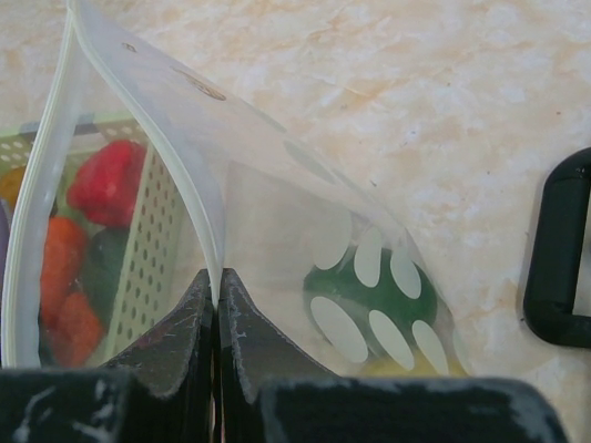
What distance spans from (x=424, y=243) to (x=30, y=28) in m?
0.587

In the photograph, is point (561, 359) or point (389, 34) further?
point (389, 34)

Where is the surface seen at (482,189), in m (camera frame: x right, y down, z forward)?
(0.137, -0.024, 0.374)

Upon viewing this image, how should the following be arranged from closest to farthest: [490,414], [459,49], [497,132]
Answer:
[490,414] → [497,132] → [459,49]

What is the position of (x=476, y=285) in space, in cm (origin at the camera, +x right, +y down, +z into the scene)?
(12.1, 4.3, 34.5)

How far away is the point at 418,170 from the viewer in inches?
15.44

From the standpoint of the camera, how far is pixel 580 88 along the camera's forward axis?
393mm

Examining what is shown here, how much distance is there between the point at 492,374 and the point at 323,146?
21.5cm

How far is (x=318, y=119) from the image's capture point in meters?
0.434

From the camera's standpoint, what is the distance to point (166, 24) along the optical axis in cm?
54.1

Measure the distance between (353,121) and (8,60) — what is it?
478mm

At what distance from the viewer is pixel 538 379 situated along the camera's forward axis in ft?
1.031

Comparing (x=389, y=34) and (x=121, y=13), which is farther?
(x=121, y=13)

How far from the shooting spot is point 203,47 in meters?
0.511

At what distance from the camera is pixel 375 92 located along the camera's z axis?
43.4 centimetres

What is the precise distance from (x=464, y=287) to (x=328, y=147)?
0.157m

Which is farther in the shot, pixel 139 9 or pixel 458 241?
pixel 139 9

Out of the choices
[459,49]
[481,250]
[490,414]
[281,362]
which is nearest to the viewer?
[490,414]

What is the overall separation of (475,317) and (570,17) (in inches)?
10.68

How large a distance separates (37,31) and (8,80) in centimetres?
8.4

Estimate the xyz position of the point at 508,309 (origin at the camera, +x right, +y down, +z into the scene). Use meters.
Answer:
(0.138, 0.058, 0.335)

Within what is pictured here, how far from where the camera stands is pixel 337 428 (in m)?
0.032

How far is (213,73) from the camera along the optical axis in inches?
19.26
